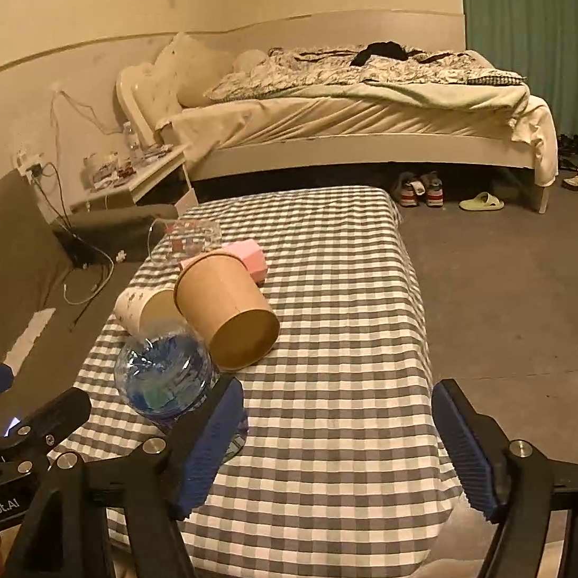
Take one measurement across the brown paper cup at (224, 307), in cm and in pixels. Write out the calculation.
Physical size ≈ 11.7 cm
Edge pixels: (193, 260), (259, 359)
Size in pixels = √((259 - 193)² + (359 - 260)²) = 119 px
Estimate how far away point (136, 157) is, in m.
1.058
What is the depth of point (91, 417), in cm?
26.0
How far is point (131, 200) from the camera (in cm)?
100.0
